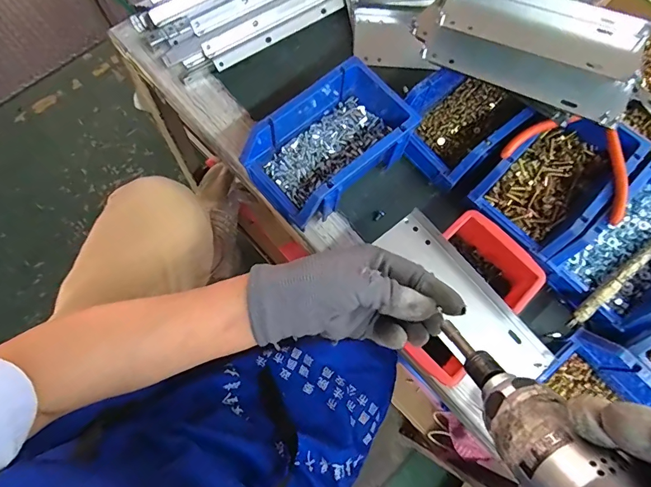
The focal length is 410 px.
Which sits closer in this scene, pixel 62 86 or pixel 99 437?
pixel 99 437

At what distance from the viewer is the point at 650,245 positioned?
0.404m

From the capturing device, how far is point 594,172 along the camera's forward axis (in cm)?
43.8

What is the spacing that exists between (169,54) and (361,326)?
0.390 meters

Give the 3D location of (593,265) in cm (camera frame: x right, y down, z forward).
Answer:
(27.2, 2.2, 41.3)

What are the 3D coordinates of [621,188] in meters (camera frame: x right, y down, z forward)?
(0.277, -0.051, 0.381)

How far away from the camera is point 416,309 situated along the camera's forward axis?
301 mm

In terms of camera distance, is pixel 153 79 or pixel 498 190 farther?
pixel 153 79

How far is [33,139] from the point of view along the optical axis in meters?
1.250

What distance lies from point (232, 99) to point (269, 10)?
0.124 m

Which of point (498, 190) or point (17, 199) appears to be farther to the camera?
point (17, 199)

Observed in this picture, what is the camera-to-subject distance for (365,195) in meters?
0.458

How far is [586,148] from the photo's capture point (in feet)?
1.473

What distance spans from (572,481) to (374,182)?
34.3cm

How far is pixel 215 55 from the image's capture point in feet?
1.590

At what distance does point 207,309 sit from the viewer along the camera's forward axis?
304mm

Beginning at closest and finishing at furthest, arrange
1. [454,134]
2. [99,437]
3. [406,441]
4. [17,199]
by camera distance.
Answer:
[99,437] < [454,134] < [406,441] < [17,199]

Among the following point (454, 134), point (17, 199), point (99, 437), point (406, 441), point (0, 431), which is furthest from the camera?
point (17, 199)

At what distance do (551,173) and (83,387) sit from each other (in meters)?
0.486

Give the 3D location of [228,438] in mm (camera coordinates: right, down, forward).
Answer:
(-108, 218, 456)

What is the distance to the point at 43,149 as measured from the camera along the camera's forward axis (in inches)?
49.50

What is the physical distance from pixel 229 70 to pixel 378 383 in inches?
17.46

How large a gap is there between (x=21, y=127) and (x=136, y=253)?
1.267 meters
